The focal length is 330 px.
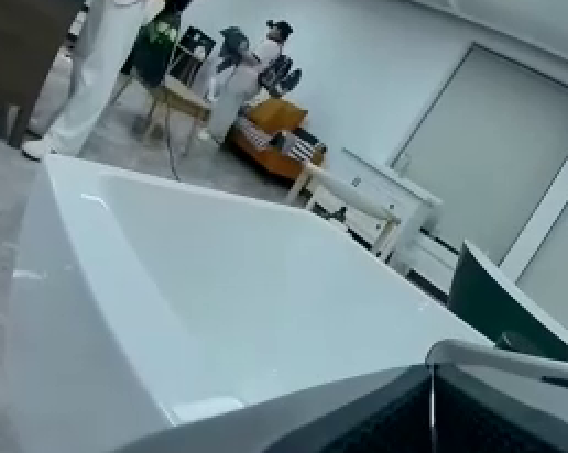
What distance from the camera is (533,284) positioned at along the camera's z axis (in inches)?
95.15

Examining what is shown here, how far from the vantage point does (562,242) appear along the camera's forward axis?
2.26m

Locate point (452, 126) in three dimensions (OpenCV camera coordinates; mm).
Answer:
(1669, -1056, 3027)

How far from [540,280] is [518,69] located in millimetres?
2230

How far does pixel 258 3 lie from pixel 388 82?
2.95 metres

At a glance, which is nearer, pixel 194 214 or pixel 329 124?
pixel 194 214

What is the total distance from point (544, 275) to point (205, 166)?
320.9 cm

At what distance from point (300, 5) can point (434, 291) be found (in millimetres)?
4349

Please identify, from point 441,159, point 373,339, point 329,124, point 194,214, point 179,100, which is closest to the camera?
point 194,214

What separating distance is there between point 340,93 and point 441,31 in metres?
1.42

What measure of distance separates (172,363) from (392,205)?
8.833ft

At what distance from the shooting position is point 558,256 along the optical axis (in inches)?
89.75

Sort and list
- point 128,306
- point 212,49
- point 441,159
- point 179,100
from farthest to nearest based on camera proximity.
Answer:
point 212,49 → point 441,159 → point 179,100 → point 128,306

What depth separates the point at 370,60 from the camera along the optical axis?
3659mm

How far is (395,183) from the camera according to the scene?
2773 millimetres

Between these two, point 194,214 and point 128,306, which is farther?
point 194,214

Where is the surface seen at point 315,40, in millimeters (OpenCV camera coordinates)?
(280, -2480, 4193)

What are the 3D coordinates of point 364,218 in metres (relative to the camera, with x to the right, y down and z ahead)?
(0.698, -0.065, 2.935)

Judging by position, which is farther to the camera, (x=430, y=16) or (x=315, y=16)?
(x=315, y=16)

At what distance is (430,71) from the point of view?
3.18 metres

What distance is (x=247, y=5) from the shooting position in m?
5.08

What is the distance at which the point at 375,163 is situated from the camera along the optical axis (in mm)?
2914

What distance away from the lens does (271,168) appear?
3521mm
